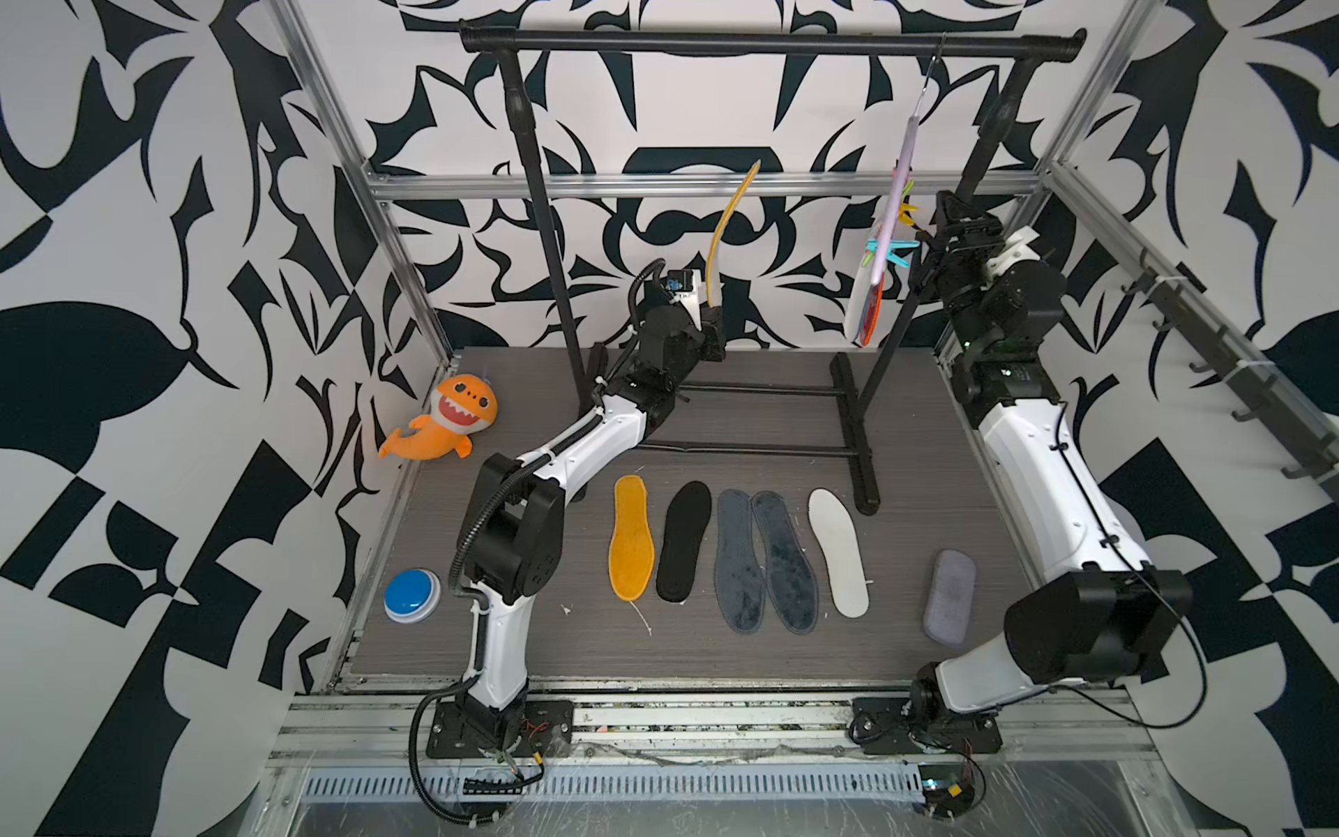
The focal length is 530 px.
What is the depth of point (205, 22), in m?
0.636
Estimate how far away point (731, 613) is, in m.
0.857
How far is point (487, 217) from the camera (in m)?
1.011
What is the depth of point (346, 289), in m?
0.917
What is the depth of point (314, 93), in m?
0.808
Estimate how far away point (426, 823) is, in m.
0.687
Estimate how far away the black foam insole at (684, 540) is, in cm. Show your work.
Opposite edges: (673, 603), (694, 477)
Physical size ~ 23.5 cm
Size in the image = sqrt((694 - 673)**2 + (603 - 477)**2) = 128 px
Depth = focal length * physical size / size in the image = 530 * 23.5 / 128 = 97.3 cm
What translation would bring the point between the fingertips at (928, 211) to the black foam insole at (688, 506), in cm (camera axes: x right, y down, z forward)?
-29.9, 43.5, 29.9
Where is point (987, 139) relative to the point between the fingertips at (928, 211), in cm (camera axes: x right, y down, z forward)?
5.0, -7.0, -4.3
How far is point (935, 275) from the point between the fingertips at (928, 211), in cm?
10.4
